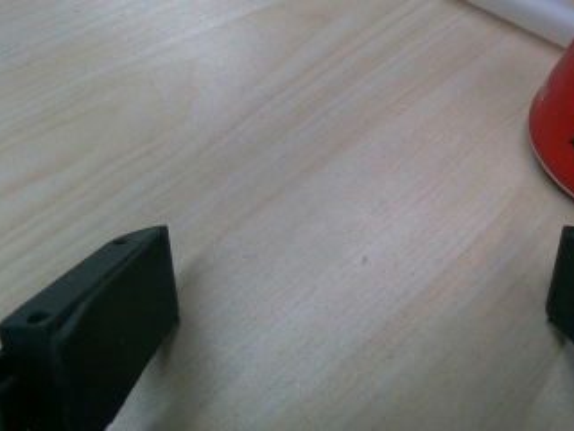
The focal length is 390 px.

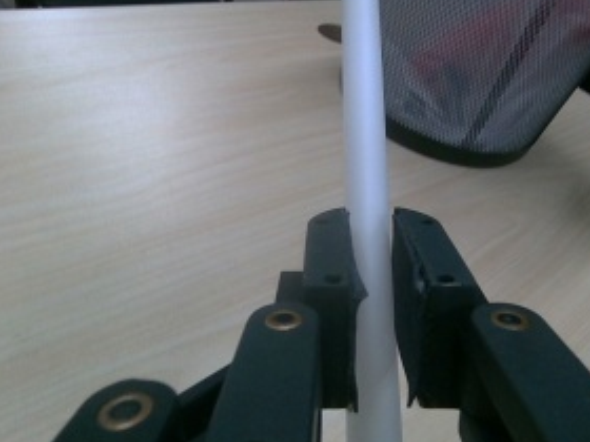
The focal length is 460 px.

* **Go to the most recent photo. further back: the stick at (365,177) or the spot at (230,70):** spot at (230,70)
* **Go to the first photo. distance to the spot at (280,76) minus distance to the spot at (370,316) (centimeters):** 4.0
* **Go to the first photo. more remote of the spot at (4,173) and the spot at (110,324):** spot at (4,173)
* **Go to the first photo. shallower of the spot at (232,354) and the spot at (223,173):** spot at (232,354)
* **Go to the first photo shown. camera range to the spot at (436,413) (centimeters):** 8.5
